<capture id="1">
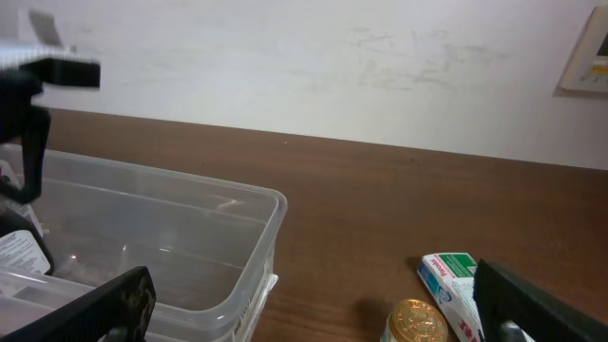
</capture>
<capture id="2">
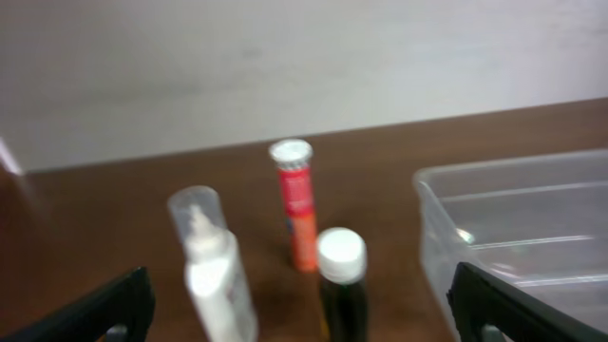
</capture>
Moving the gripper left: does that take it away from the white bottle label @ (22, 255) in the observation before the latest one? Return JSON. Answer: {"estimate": false}
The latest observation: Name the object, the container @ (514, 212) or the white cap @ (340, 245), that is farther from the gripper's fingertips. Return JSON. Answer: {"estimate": "container"}
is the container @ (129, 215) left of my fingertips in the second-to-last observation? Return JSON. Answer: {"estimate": true}
